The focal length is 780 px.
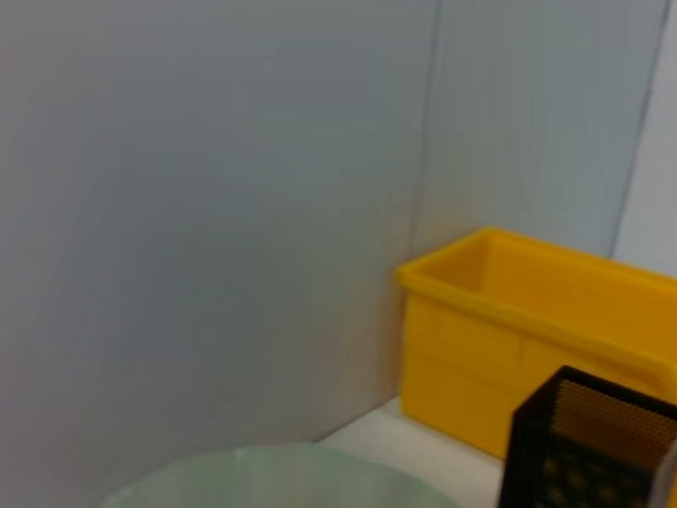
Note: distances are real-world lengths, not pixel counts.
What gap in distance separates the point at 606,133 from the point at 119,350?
0.554 metres

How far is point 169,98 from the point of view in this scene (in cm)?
35.9

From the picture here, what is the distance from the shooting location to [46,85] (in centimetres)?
31.3

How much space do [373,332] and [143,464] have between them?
7.73 inches

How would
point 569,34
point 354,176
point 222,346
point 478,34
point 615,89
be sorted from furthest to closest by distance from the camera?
point 615,89 → point 569,34 → point 478,34 → point 354,176 → point 222,346

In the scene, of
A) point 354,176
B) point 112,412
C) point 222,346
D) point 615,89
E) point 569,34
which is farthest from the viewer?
point 615,89

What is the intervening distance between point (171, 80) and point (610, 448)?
1.003 ft

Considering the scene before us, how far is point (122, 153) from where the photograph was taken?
349 mm

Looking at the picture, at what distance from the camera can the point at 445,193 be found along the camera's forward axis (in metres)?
0.571

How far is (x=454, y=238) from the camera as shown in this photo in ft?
1.971

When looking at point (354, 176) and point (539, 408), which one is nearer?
point (539, 408)

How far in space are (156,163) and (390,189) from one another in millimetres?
193

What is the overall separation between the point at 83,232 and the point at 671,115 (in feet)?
2.158

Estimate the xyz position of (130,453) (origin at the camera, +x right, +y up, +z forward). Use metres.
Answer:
(-0.107, -0.103, 0.404)

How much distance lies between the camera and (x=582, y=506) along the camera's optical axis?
1.255 ft

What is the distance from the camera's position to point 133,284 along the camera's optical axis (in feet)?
1.225

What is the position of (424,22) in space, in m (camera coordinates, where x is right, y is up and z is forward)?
(0.053, 0.143, 0.492)

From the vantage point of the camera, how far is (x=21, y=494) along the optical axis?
35.9 cm

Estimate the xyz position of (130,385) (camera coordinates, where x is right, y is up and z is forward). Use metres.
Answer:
(-0.104, -0.066, 0.390)

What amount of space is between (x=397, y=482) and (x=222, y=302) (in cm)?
13.5

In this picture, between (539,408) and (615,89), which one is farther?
(615,89)

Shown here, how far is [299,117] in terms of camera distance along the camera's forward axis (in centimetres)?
42.9

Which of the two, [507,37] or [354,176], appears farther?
[507,37]
